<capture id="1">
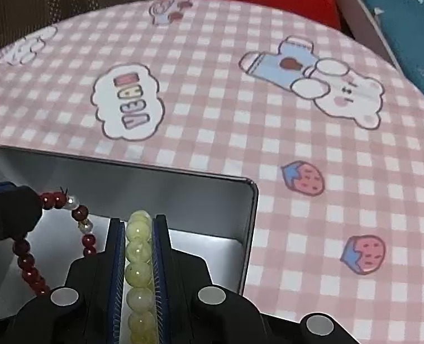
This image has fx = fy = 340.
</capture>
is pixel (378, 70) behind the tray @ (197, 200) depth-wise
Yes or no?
Yes
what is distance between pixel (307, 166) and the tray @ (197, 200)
Straight line: 4.0 inches.
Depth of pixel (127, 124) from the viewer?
I'd estimate 10.5 inches.
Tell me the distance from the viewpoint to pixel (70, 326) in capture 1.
Roughly 2.7 inches from the viewpoint.
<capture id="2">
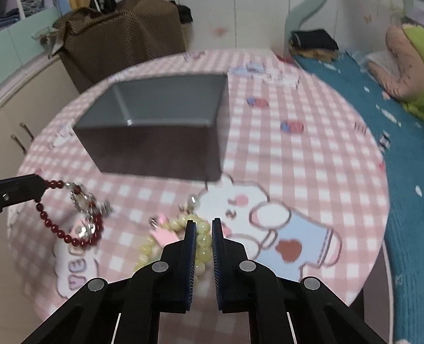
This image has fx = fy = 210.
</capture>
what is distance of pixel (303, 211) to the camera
The depth is 6.6 inches.
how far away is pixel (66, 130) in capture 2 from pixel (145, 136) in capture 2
About 9.5 inches, straight-line.
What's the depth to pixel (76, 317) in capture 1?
Roughly 2.8 inches.
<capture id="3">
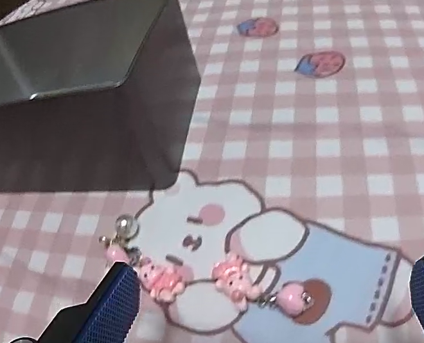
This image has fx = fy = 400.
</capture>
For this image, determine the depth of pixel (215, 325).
About 6.0 inches.
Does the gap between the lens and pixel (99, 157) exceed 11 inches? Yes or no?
No
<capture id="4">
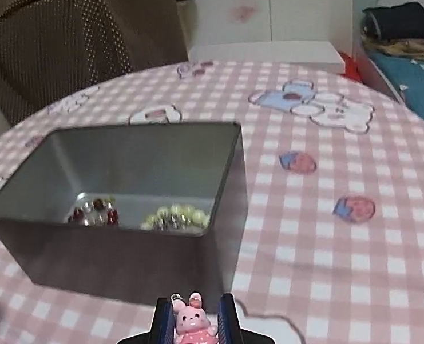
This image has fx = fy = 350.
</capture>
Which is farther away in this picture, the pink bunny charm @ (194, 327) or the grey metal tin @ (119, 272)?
Looks like the grey metal tin.
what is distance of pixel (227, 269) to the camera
Looks like 7.4 inches.
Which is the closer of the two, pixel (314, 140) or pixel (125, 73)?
Pixel (314, 140) is nearer the lens.
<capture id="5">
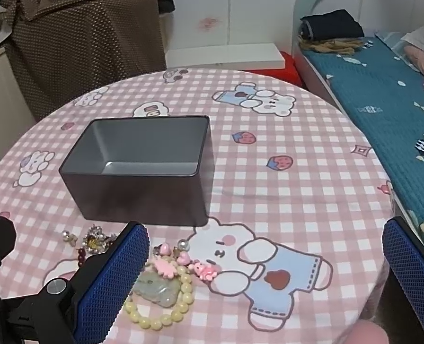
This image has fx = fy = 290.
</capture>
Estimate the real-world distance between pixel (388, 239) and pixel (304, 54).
Roughly 59.7 inches.
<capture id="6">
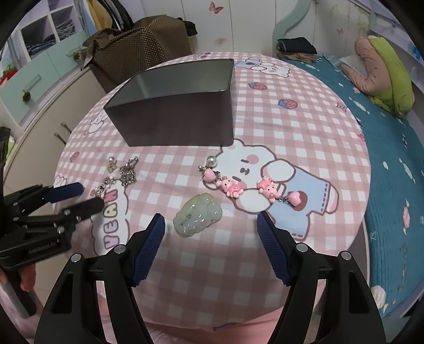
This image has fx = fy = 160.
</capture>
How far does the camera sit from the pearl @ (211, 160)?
The camera is 6.3 inches from the pearl @ (211, 160).
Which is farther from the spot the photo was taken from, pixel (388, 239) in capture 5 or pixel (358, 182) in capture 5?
pixel (358, 182) in capture 5
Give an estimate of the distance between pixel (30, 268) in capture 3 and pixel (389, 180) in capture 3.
Just about 7.4 inches.
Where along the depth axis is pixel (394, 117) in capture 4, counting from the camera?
That's 13.1 inches.
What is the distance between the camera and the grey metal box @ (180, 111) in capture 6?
5.7 inches.
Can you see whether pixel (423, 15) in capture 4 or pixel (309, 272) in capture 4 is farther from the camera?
It would be pixel (423, 15) in capture 4.
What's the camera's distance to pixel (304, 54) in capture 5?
Somewhere near 55.4 inches.
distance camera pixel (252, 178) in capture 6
About 6.0 inches.
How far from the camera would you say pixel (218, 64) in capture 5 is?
Maybe 55.7 inches.
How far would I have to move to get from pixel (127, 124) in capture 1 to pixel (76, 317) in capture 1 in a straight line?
Roughly 8.3 inches in a straight line.
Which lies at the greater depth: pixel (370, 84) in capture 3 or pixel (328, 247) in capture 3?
That would be pixel (370, 84) in capture 3.
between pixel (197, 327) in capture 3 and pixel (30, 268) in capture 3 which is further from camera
That would be pixel (30, 268) in capture 3.
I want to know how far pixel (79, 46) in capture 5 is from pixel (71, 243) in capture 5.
31.9 inches
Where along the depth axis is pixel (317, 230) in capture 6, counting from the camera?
4.5 inches from the camera.
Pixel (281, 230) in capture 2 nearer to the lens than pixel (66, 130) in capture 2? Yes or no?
Yes
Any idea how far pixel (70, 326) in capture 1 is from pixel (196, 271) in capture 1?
I get 1.5 inches.
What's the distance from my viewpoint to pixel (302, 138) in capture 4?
12.5 inches, roughly.
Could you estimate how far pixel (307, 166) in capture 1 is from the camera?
The depth is 9.5 inches.
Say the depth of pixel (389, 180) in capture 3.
I'd estimate 6.9 inches.
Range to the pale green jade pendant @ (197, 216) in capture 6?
Maybe 5.5 inches.
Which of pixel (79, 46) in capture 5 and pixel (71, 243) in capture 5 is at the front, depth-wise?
Pretty sure it's pixel (71, 243) in capture 5.
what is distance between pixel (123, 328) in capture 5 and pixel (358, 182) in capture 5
Just about 11.3 inches.
